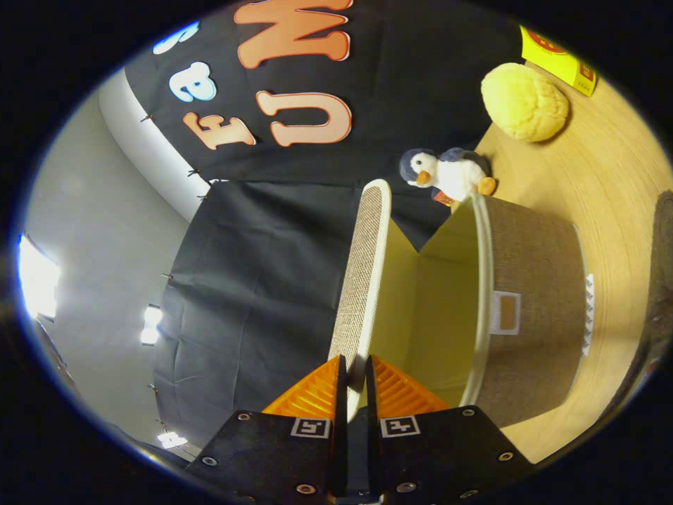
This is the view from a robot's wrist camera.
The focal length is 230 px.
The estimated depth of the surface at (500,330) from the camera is 13.3 centimetres.
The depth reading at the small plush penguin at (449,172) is 44.3 centimetres.
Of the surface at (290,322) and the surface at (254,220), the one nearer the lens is the surface at (290,322).
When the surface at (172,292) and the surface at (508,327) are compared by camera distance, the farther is the surface at (172,292).
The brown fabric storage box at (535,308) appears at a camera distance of 13.6 centimetres.
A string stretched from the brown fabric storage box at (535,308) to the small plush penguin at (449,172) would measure 41.2 centimetres.
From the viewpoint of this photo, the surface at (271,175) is 113.0 centimetres away.
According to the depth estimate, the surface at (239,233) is 114.5 centimetres from the camera.
